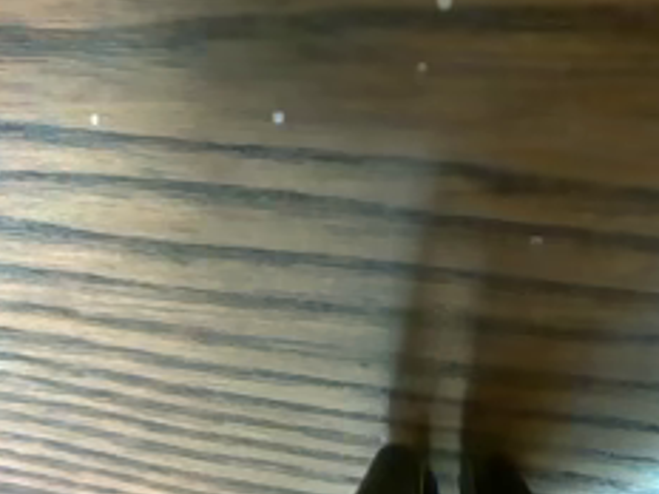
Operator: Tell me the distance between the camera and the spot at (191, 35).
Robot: 77 millimeters
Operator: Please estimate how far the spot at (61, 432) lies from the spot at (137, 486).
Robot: 12 millimeters
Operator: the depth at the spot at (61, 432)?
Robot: 124 millimeters
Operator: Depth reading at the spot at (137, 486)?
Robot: 124 millimeters
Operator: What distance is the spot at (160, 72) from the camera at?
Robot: 80 millimeters
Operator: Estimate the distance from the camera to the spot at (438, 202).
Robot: 77 millimeters
